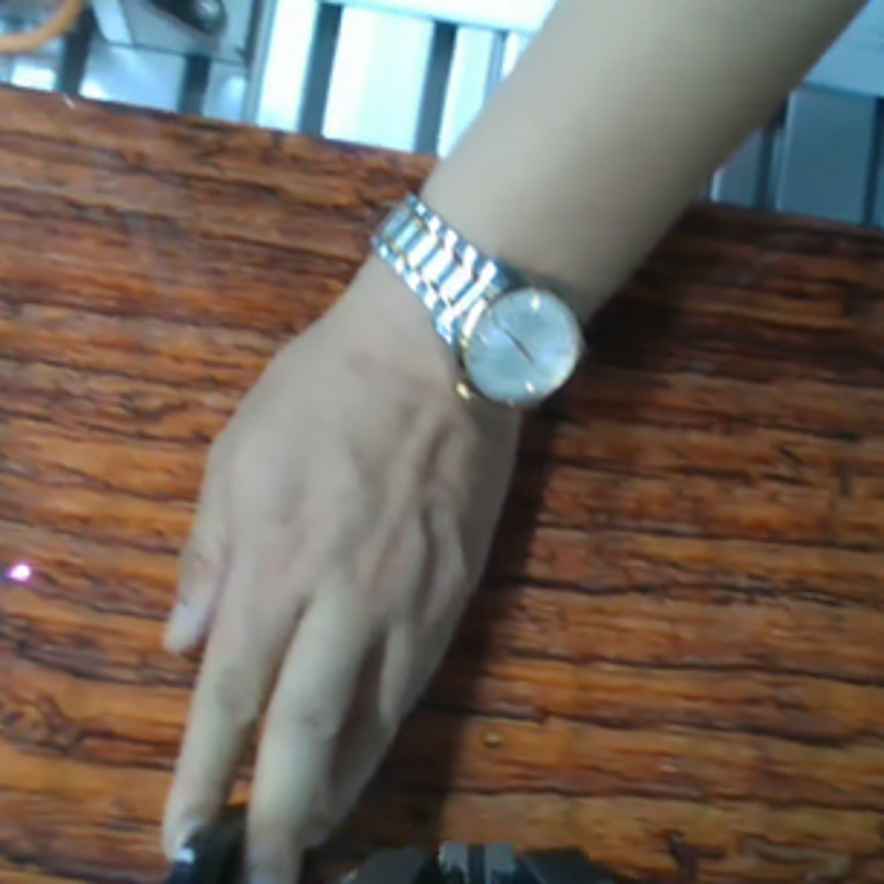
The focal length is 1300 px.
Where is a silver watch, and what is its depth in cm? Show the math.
Position in the image: (507, 322)
Endpoints: (376, 251), (564, 381)
Size in the image = sqrt((564 - 376)^2 + (381 - 251)^2) = 229 px
Physical size: about 6.5 cm
Distance from the camera = focal length * physical size / size in the image = 1300 * 6.5 / 229 = 36.9 cm
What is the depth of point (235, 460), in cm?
37.0
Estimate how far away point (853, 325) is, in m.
0.459
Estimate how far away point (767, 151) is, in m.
0.464
